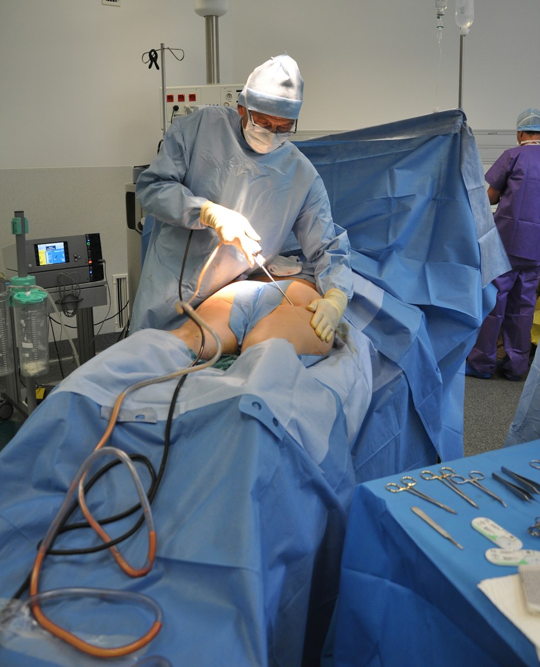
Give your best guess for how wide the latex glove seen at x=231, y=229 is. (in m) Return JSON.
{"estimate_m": 0.09}
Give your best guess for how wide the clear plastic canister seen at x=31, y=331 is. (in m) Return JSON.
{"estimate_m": 0.12}
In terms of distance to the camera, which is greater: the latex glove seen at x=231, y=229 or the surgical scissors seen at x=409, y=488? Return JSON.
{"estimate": "latex glove"}
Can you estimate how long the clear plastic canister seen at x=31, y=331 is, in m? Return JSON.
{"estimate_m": 0.31}
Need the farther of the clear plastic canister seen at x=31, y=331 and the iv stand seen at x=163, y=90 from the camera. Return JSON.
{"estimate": "iv stand"}
